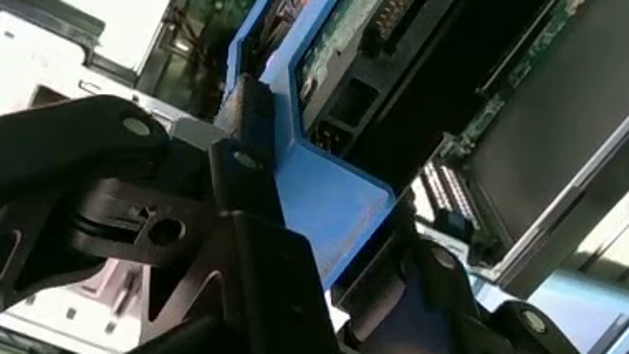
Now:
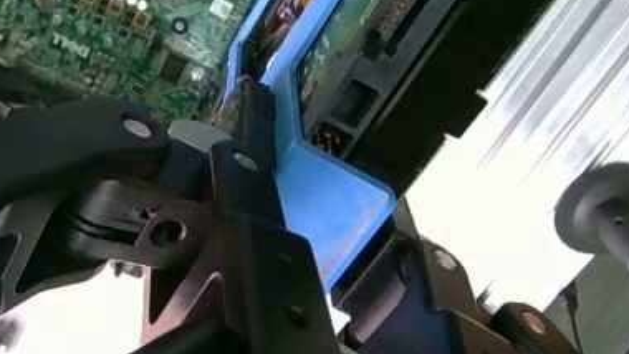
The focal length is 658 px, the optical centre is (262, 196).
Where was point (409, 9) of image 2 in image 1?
moved
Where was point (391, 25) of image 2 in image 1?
moved
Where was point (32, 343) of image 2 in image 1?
hidden
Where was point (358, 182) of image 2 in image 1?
moved
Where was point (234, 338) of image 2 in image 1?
on the gripper
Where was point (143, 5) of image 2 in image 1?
out of view
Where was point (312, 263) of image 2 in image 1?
on the gripper
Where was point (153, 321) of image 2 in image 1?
on the gripper
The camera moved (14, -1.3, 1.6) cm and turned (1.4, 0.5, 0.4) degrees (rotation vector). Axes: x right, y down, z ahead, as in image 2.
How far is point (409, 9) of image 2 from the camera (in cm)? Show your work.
In image 1: it moved, so can't triangulate
Depth ≈ 12.4 cm
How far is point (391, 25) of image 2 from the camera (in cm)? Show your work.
In image 1: it moved, so can't triangulate
Depth ≈ 12.6 cm
